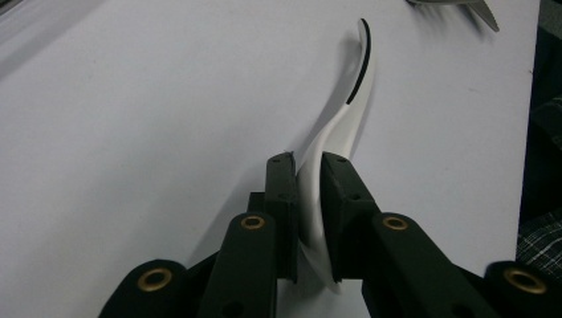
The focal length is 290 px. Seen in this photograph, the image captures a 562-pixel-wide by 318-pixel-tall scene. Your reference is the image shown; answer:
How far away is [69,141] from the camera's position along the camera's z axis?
12.1 centimetres

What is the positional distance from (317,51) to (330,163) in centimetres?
9.0

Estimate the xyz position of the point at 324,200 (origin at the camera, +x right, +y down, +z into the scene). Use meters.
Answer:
(0.013, 0.013, 0.090)

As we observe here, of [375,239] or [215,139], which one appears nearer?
[375,239]

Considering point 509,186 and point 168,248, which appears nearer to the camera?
point 168,248

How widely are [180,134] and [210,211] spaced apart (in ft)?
0.125

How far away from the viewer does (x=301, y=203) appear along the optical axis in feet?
0.300

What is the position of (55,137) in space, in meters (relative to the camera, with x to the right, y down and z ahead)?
(-0.096, -0.009, 0.120)

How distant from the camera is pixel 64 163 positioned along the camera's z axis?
11.6 centimetres

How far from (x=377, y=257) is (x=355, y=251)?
0.011 m

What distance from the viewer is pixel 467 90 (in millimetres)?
159

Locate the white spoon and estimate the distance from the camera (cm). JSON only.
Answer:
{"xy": [336, 125], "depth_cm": 12.1}

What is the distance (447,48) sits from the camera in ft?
0.563

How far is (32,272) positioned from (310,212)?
99 mm

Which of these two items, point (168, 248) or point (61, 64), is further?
point (61, 64)

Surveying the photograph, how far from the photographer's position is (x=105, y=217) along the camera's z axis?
0.110 m

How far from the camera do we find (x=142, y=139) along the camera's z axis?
12.5cm

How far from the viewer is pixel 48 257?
10.2 cm
